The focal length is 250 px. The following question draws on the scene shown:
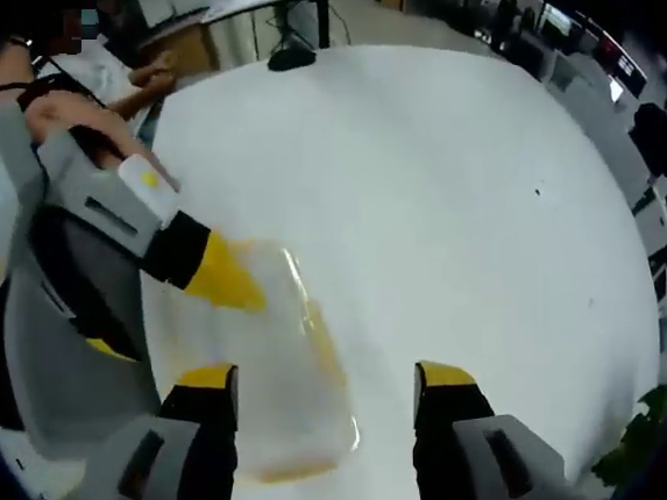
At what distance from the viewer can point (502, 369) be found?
0.207m

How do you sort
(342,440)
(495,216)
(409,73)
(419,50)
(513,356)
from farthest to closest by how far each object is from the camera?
(419,50) → (409,73) → (495,216) → (513,356) → (342,440)

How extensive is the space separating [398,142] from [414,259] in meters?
0.172

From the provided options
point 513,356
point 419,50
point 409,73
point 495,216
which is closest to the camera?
point 513,356

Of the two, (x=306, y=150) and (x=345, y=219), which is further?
(x=306, y=150)

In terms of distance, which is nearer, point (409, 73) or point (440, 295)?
point (440, 295)

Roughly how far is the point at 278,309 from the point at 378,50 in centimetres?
60.3

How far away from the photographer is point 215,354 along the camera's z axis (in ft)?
0.708

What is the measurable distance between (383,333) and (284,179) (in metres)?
0.207

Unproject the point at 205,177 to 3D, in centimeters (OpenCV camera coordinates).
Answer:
(-17.2, -9.9, 29.1)

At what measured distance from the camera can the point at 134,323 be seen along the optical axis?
0.759 feet

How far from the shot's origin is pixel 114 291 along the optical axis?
0.220m

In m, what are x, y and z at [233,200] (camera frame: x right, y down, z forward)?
(-0.120, -0.060, 0.277)

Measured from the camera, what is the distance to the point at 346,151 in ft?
1.000

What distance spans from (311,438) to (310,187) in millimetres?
275

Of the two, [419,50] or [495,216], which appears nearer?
[495,216]

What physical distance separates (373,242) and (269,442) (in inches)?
9.34

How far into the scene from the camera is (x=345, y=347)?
22.2 centimetres

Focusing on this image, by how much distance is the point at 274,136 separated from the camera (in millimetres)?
316

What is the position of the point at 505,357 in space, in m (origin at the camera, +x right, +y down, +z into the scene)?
(0.199, 0.123, 0.212)

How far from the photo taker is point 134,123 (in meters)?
0.504

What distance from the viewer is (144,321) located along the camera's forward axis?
221 mm

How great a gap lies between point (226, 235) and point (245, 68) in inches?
16.57
